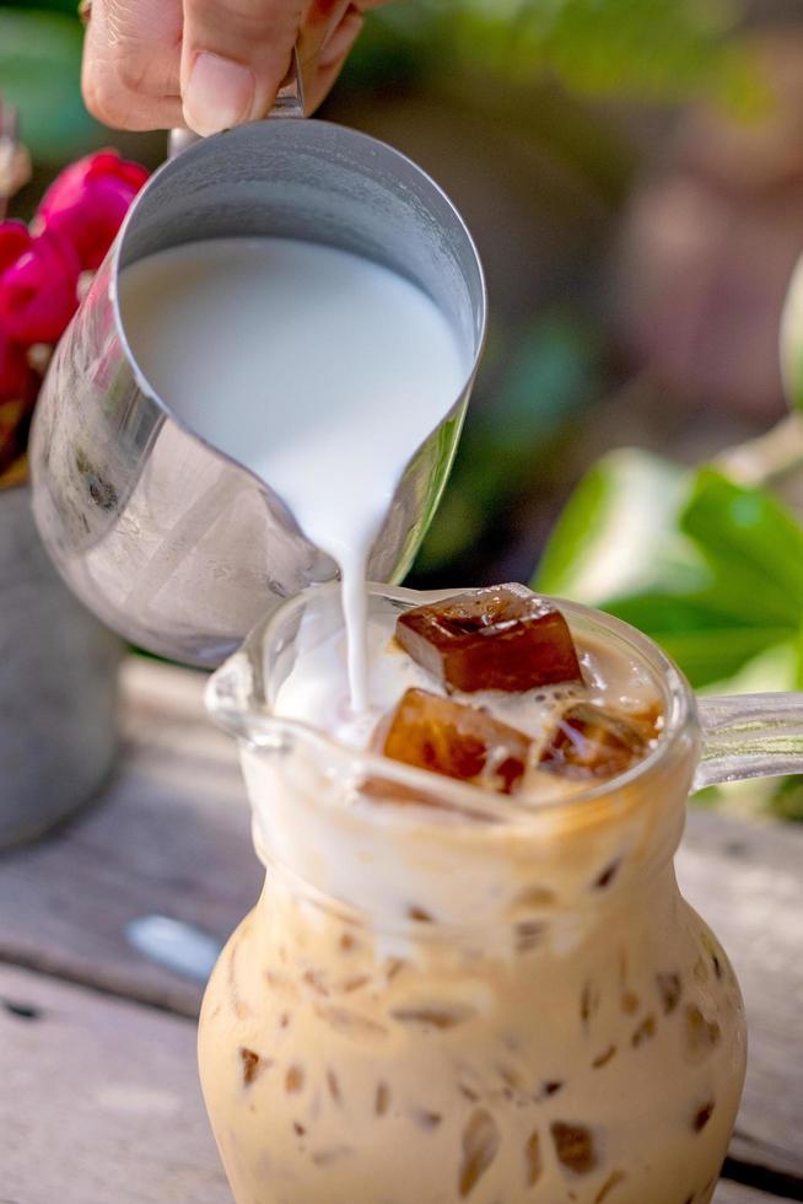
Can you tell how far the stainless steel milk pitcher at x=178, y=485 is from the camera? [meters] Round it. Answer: 0.40 m
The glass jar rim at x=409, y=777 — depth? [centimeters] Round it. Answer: 34 cm
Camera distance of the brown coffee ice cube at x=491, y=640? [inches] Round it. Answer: 14 in
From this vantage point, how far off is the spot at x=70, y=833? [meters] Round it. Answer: 0.51 m
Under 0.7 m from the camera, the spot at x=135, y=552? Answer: yes
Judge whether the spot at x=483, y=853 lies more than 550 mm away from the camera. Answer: no
